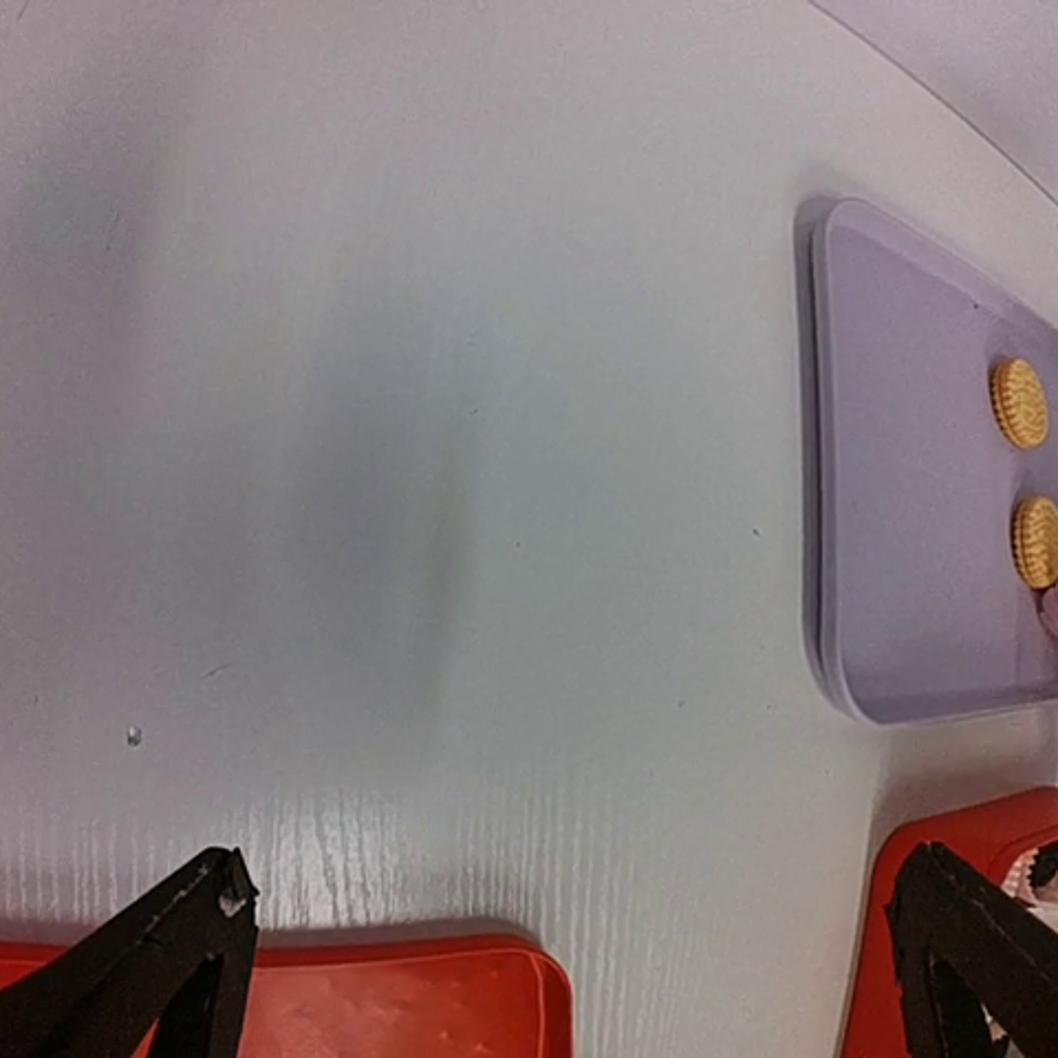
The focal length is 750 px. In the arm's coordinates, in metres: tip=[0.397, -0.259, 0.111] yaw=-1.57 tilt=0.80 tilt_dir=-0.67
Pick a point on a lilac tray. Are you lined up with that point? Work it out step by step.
Lilac tray: pixel (931, 633)
Going straight down, the gripper lands at: (356, 774)
Error right in the picture ≈ 0.238 m
Error up in the picture ≈ 0.033 m
Picture right, in the arm's axes = (cos(yaw), sin(yaw)) = (cos(-1.57), sin(-1.57)) = (0.001, -1.000)
Picture up, in the arm's axes = (-sin(yaw), cos(yaw)) = (1.000, 0.001)
Move = error right × picture right + error up × picture up = 0.238 × (0.001, -1.000) + 0.033 × (1.000, 0.001) = (0.033, -0.238) m
Goal = tip + move = (0.397, -0.259) + (0.033, -0.238) = (0.430, -0.497) m
Distance to move = √(0.033² + (-0.238)²) = 0.240 m
Lined up (within 0.02 m)? 0.240 ≥ 0.02, so no
